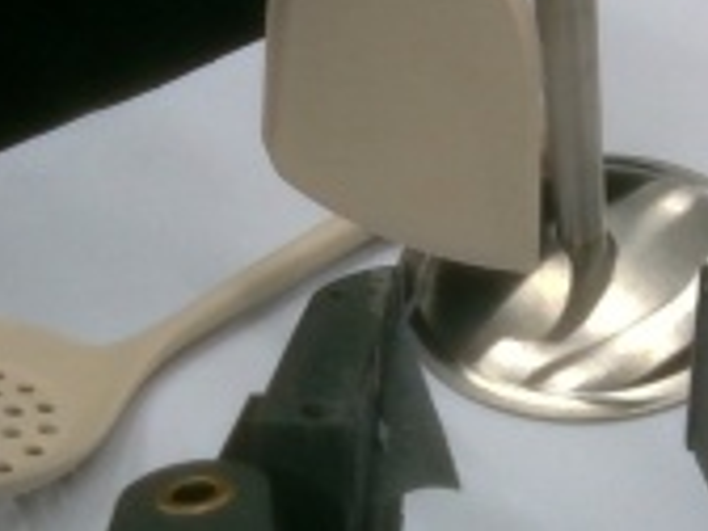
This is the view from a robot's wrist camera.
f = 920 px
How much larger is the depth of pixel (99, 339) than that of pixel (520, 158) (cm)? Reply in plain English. The additional distance from the camera to pixel (99, 339), beyond pixel (520, 158), is 13.0 centimeters.
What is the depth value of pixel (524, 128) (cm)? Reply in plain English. The range from the camera to pixel (524, 128) is 23.6 centimeters.
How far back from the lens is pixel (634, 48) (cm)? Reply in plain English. The camera sees pixel (634, 48) at a depth of 45.9 centimeters.
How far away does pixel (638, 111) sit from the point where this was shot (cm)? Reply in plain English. Seen from the camera, pixel (638, 111) lies at a depth of 41.9 centimeters.
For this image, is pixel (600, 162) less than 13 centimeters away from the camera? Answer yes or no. no
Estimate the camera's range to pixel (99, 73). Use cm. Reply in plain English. In this image, the depth of pixel (99, 73) is roughly 103.7 centimeters.
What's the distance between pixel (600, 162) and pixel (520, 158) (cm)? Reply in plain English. Going straight from pixel (600, 162) to pixel (520, 158) covers 7.7 centimeters.
